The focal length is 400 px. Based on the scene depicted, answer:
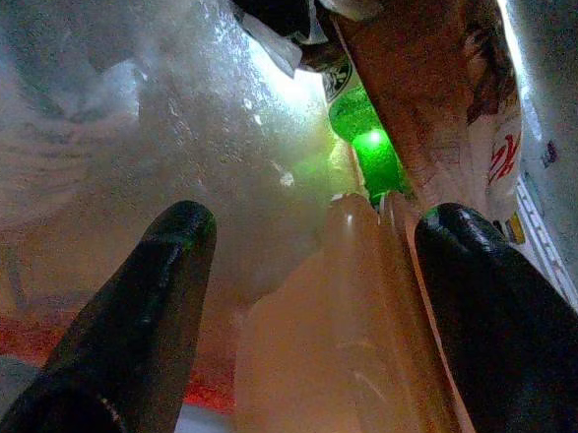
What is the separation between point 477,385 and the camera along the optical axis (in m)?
0.072

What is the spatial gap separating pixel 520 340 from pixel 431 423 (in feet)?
0.093

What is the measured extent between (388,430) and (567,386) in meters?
0.037

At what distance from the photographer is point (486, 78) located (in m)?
0.232

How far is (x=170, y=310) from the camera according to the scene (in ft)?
0.221

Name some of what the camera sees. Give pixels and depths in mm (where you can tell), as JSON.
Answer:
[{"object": "green bottle", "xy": [368, 146], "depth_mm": 366}, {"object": "tan bowl", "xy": [344, 357]}]

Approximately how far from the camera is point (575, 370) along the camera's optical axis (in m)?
0.055

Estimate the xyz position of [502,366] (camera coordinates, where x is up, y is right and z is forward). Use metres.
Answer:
(-0.024, 0.034, 0.064)

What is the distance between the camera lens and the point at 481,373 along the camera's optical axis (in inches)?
2.76

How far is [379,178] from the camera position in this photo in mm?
363

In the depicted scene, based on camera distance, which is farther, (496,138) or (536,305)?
(496,138)

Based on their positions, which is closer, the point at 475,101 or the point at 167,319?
the point at 167,319

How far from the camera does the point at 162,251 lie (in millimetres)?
76

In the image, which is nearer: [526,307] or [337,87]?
[526,307]

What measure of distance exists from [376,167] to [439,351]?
292 mm

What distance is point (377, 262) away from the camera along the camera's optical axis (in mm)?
95

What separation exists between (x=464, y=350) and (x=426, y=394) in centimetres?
1.2

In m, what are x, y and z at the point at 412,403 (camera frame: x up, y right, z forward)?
(-0.037, 0.024, 0.080)
